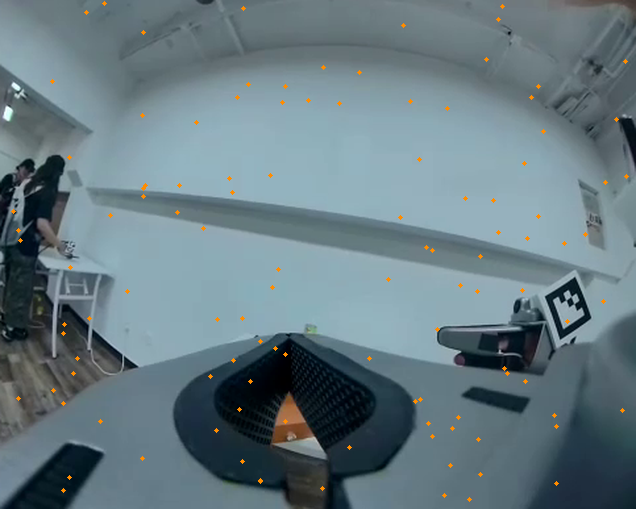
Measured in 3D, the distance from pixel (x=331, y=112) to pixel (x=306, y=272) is 41.6 inches.
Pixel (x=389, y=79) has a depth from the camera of 45.3 inches.
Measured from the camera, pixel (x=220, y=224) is 49.0 inches away.
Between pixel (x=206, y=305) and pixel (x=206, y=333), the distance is 7.4 inches.
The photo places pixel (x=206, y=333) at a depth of 45.2 inches.
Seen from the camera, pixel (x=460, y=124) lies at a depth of 42.3 inches.
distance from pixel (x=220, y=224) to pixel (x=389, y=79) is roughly 64.8 inches
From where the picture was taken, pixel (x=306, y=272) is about 46.0 inches away.
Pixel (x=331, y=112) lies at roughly 44.6 inches from the camera.
